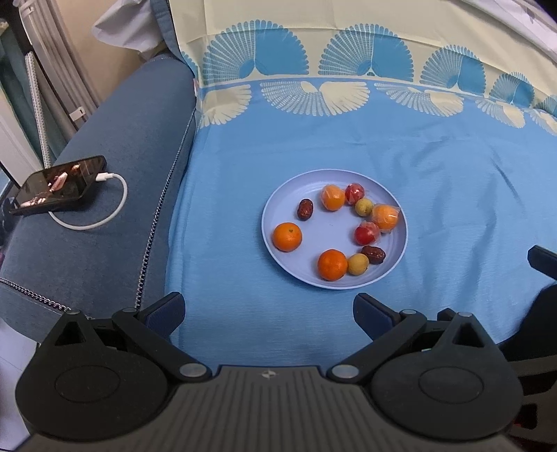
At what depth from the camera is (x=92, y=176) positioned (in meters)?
0.234

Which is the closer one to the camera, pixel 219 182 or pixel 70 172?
pixel 70 172

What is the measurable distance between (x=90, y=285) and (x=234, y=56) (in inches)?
22.74

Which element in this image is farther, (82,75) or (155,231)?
(82,75)

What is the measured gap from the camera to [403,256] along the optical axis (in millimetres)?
313

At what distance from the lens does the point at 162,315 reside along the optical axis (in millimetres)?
107

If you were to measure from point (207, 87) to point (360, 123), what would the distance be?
0.377 metres

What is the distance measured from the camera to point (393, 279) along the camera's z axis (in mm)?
298

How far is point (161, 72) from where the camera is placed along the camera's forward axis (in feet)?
1.530

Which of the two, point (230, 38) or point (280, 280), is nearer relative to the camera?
point (280, 280)

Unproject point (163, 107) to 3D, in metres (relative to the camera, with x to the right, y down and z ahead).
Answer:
(-0.198, -0.232, 0.410)

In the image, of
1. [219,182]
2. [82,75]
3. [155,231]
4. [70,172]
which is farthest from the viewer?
[82,75]

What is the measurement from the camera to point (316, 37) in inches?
19.49

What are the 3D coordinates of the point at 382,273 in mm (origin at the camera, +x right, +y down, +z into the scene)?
(134, 50, 290)

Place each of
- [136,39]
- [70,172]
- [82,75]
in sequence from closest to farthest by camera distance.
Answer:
[70,172] < [136,39] < [82,75]

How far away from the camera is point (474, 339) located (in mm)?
67

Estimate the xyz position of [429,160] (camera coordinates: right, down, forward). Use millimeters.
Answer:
(298, -137, 409)

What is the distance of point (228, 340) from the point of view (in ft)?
0.920

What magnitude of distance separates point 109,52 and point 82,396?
3.401ft

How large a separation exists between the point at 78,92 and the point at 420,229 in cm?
106.4

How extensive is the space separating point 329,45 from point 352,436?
0.702 meters

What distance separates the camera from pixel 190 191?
1.364 ft

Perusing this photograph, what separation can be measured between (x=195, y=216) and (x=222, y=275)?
0.115 meters
